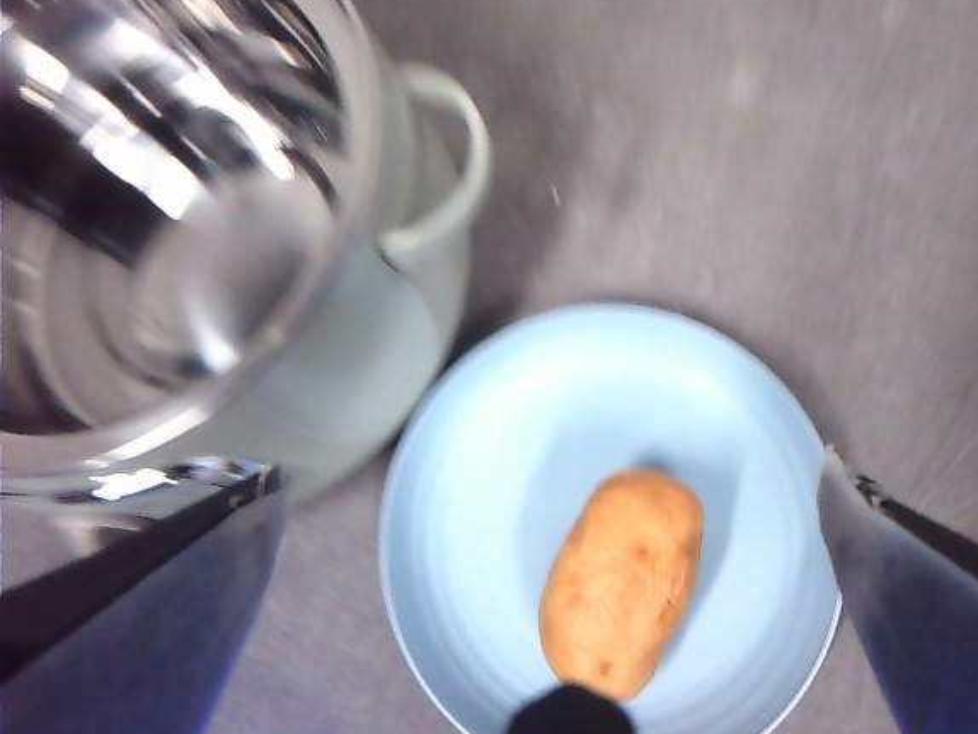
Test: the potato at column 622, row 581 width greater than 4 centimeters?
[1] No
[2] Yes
[2] Yes
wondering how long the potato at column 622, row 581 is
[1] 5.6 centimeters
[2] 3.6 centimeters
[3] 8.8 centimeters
[3] 8.8 centimeters
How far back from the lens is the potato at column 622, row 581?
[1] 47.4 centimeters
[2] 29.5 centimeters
[2] 29.5 centimeters
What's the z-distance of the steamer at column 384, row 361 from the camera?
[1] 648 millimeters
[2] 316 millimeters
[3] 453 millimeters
[2] 316 millimeters
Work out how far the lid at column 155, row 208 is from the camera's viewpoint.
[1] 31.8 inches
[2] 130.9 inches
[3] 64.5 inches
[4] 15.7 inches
[4] 15.7 inches
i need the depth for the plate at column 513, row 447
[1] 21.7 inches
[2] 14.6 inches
[2] 14.6 inches
